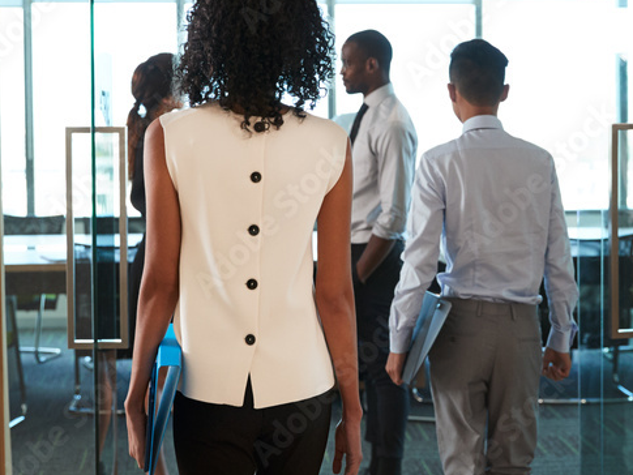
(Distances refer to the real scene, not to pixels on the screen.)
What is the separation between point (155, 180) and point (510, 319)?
136 cm

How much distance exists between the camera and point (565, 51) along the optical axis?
8.95 m

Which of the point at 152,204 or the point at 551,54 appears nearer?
the point at 152,204

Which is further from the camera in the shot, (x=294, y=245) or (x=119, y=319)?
(x=119, y=319)

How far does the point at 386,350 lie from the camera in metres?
4.45

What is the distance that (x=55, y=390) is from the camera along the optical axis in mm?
3181

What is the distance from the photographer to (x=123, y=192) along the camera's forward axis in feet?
10.3

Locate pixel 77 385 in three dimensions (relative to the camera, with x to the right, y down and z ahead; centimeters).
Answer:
(-66, 41, 307)

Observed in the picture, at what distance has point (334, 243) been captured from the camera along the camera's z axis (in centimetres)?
213

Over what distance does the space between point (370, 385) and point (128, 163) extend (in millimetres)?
1537

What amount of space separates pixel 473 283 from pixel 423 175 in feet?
1.12

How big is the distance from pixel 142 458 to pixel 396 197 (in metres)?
2.31

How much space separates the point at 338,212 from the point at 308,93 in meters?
0.24

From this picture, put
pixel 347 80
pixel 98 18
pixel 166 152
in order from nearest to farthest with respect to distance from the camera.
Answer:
pixel 166 152, pixel 98 18, pixel 347 80

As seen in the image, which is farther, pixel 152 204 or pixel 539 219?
pixel 539 219

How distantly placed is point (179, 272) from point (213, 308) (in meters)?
0.10

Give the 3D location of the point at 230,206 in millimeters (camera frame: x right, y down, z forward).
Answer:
(-159, -57, 2016)

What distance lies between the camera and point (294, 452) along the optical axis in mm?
2045

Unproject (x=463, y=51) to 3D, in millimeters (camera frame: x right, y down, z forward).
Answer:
(440, -555, 3178)

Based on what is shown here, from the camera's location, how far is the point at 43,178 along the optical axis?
10.2 feet

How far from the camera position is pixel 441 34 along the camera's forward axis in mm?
9307

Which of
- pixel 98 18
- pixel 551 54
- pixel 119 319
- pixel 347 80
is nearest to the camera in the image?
pixel 98 18

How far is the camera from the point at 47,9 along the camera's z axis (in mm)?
3088
